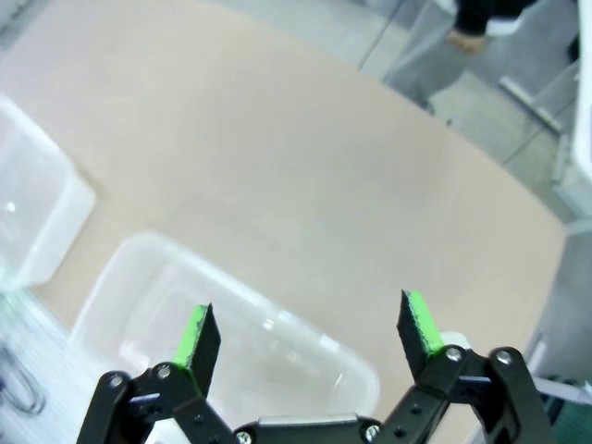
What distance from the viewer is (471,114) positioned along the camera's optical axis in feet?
4.92

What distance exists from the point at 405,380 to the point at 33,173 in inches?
26.26

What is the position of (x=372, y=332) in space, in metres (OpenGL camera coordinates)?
(0.101, -0.138, -0.425)

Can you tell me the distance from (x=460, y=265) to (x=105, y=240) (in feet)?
1.68

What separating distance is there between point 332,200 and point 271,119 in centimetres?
14.8

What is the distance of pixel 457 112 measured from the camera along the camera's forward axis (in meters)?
1.50

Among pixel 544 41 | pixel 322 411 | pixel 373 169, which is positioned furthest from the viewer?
pixel 544 41

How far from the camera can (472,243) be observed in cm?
45.4

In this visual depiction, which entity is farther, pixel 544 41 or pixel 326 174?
pixel 544 41

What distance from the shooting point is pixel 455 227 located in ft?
1.50

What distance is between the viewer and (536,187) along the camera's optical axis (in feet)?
4.79

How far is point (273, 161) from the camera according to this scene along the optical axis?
0.46 m

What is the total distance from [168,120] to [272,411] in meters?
0.44

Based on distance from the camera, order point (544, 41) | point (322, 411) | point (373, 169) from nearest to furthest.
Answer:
point (322, 411) < point (373, 169) < point (544, 41)

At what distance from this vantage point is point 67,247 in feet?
1.38

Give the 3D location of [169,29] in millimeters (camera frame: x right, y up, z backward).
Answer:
(-225, 356, -496)

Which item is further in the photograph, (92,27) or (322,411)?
(92,27)

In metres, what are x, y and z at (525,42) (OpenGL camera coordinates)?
(1.485, 1.206, -1.557)

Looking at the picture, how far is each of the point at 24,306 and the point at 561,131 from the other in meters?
2.44

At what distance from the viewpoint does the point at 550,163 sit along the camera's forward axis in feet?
4.90

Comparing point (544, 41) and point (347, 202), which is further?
point (544, 41)

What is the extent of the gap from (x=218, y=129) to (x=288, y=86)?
0.12 m

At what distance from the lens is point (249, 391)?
0.40 m
